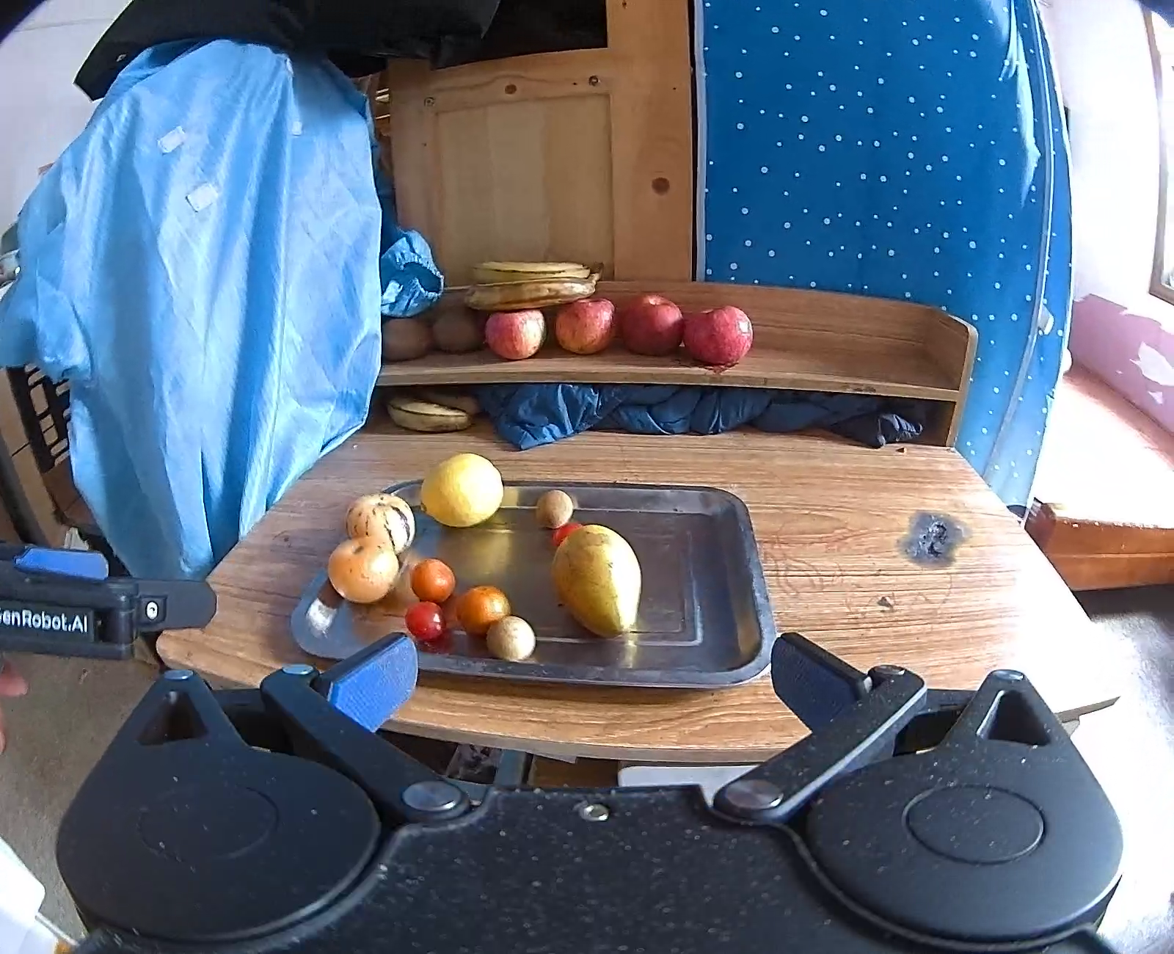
> Before I do anything, I need to know how wide the lemon at column 462, row 492 is. Measure in mm.
Looks like 59 mm.
> is the pear at column 596, row 568 over 100 mm wide
True or false?
False
> Work out whether the blue dotted cloth at column 886, row 150 or the tomato at column 434, row 581 is the more distant one.
Looks like the blue dotted cloth.
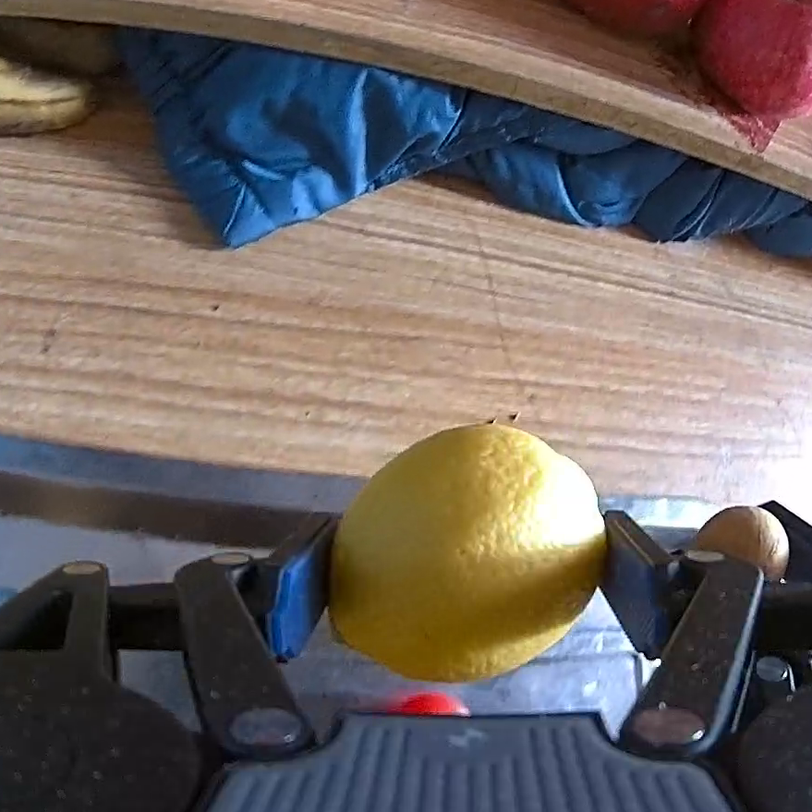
> Before I do anything, I need to know how wide the round yellow citrus at column 468, row 552 is. Measure in mm.
Looks like 47 mm.
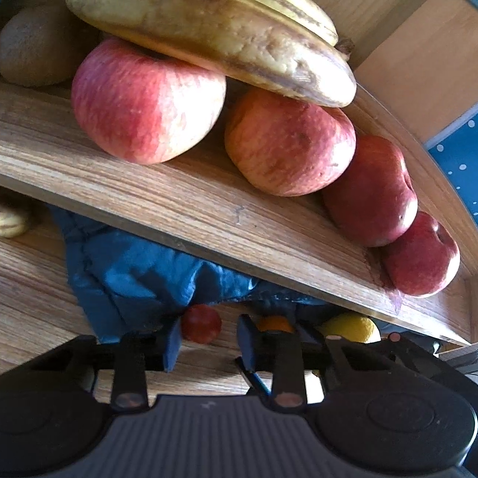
> Before I do anything, I need to know how wide the tomato at column 201, row 322 is. Measure in mm.
Looks like 25 mm.
